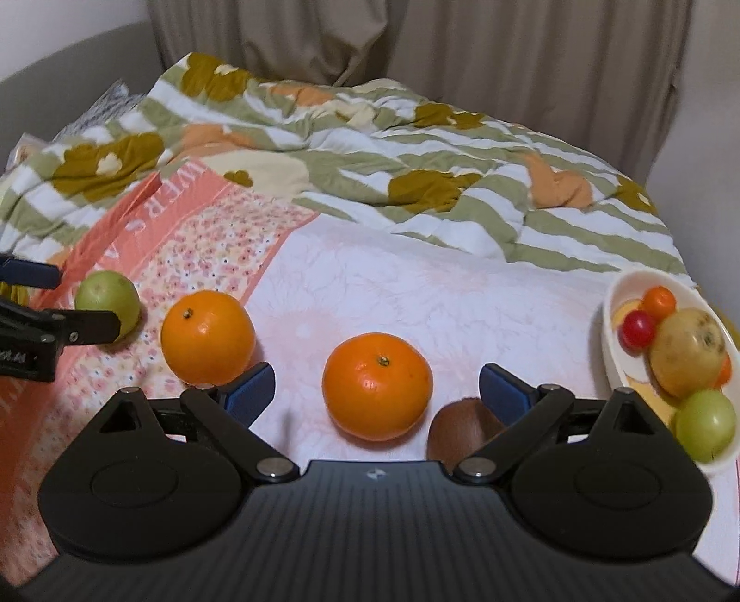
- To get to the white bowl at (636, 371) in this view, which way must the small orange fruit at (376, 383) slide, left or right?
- right
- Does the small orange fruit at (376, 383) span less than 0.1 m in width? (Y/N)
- Y
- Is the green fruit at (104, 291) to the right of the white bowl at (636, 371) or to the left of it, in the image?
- left
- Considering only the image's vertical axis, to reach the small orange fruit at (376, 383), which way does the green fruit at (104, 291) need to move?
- down
